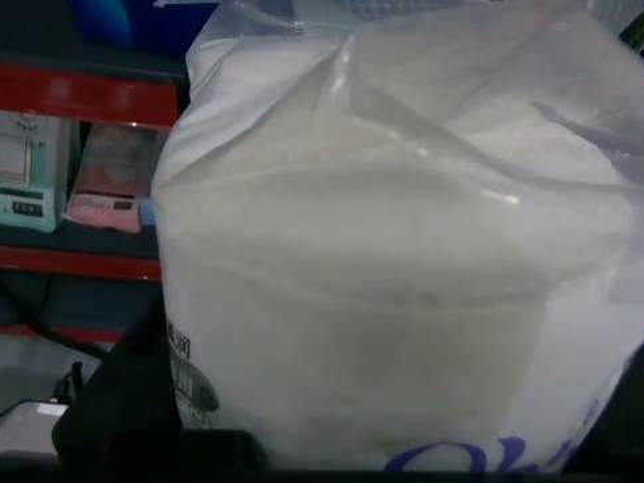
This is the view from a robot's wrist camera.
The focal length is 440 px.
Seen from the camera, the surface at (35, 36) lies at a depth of 34.9 centimeters.
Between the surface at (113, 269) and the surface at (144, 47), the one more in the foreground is the surface at (144, 47).
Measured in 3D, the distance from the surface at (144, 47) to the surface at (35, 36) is 8.7 centimeters.
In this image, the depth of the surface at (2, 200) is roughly 69.1 centimeters.
